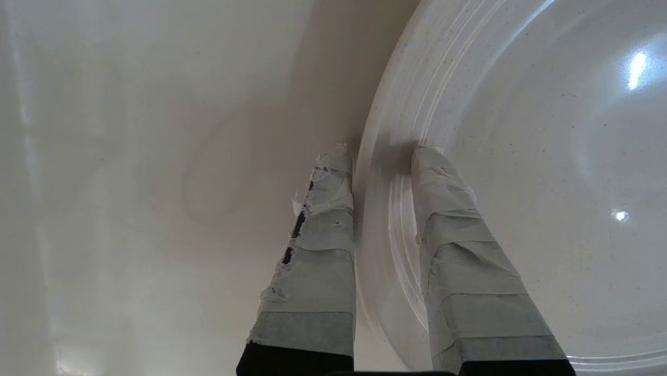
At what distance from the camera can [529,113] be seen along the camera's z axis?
18.1 centimetres

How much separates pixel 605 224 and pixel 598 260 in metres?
0.018

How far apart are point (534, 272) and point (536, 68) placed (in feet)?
0.304

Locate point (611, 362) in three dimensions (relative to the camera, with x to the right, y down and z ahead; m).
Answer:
(0.133, 0.084, 0.199)

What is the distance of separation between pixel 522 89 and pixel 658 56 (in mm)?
58

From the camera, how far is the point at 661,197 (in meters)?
0.191

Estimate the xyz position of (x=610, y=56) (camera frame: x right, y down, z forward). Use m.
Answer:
(0.115, -0.055, 0.173)

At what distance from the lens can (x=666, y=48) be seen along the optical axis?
17.1cm

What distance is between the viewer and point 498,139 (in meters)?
0.184

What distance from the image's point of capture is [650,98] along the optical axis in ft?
0.583

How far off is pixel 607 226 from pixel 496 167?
0.209ft

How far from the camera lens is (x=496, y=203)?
0.192 metres

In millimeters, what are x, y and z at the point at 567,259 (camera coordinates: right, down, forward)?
(112, 34, 200)

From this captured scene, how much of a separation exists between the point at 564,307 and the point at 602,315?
1.9 centimetres

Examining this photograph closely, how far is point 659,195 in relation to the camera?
191 mm

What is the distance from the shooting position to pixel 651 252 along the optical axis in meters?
0.197

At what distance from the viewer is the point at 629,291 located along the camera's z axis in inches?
7.79
